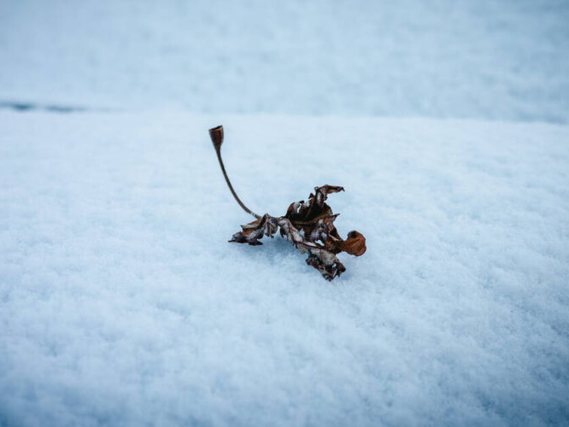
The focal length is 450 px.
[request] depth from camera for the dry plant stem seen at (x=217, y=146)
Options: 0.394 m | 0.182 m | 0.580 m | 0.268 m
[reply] 0.182 m
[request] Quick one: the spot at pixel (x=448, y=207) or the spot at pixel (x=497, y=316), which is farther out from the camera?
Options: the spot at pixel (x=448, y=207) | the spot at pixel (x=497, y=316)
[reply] the spot at pixel (x=448, y=207)
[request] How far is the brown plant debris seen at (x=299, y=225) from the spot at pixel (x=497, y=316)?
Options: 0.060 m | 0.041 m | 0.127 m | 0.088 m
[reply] 0.088 m
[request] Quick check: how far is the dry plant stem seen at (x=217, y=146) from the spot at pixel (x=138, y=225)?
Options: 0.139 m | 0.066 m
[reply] 0.066 m
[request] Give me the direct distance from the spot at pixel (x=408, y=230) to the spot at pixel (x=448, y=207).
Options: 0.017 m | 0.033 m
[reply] 0.033 m
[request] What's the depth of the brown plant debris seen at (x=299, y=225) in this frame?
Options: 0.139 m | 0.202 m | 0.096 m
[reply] 0.202 m
